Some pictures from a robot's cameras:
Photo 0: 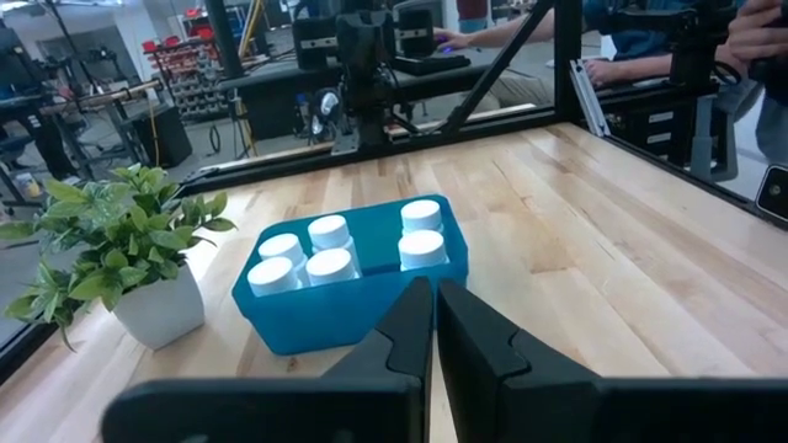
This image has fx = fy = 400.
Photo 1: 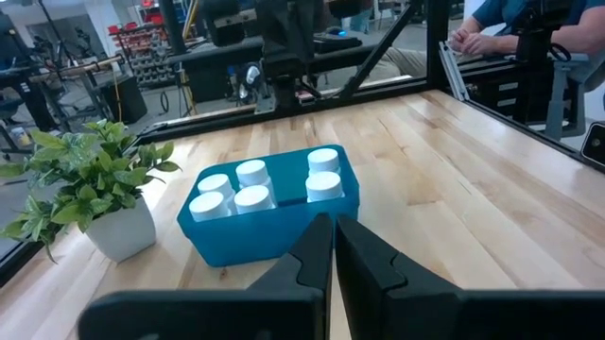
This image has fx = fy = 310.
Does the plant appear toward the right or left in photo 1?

Left.

